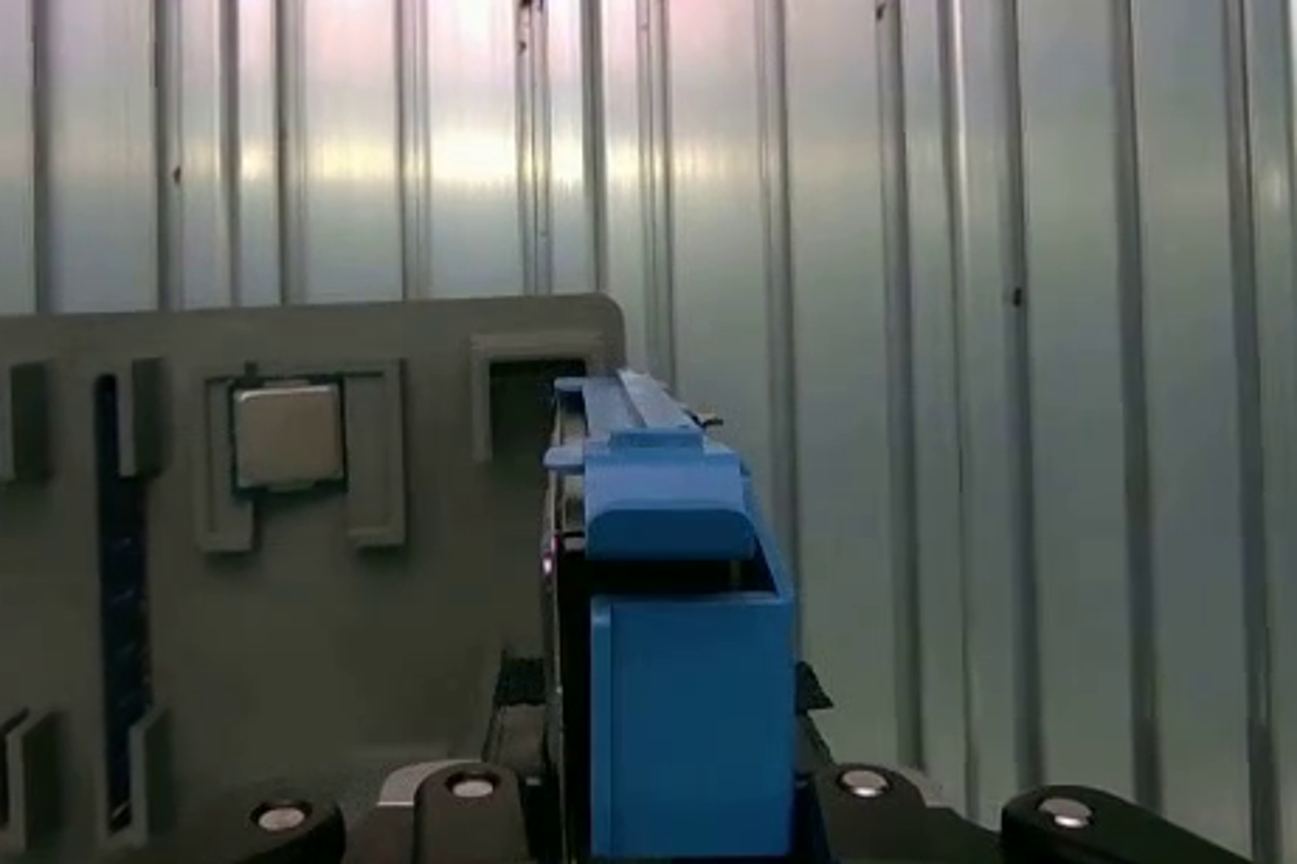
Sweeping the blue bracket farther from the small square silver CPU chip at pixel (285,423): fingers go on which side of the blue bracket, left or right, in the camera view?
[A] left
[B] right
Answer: [A]
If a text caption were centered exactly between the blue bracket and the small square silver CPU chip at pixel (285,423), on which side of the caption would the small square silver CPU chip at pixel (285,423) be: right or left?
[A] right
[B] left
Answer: [B]
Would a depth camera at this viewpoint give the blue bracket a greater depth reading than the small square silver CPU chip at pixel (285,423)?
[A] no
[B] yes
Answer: [A]
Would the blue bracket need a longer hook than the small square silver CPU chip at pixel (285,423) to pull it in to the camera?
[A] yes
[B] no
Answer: [B]
